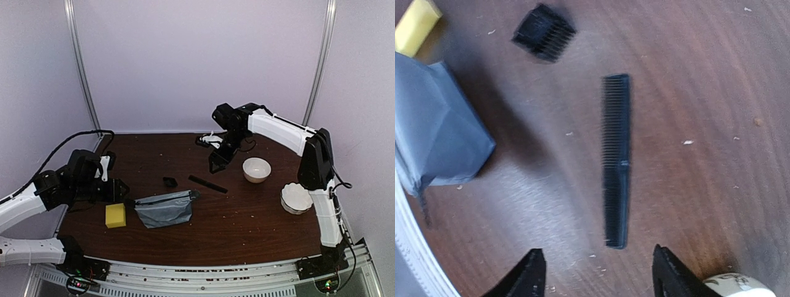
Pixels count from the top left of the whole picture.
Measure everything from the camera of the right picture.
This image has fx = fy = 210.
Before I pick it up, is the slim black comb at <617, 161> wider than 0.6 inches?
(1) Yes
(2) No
1
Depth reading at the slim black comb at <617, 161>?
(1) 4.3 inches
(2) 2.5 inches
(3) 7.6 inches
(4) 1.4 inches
3
